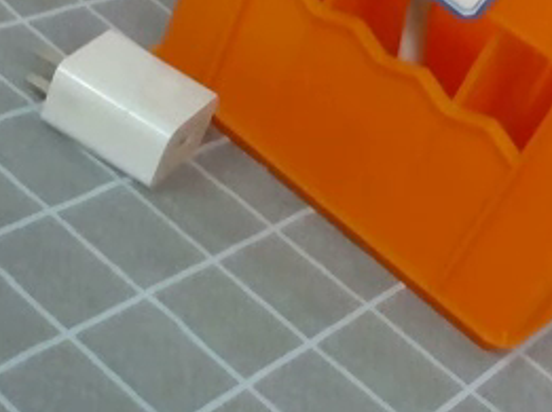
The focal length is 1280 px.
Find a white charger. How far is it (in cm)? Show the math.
Position in the image: (119, 100)
Opposite edges: (60, 63), (194, 148)
Span in pixels = sqrt((194 - 60)^2 + (148 - 63)^2) = 159 px
True span: about 6.0 cm
Depth = focal length * true span / span in pixels = 1280 * 6.0 / 159 = 48.3 cm
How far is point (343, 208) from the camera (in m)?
0.500
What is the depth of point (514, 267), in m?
0.462
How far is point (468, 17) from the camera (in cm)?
42.9
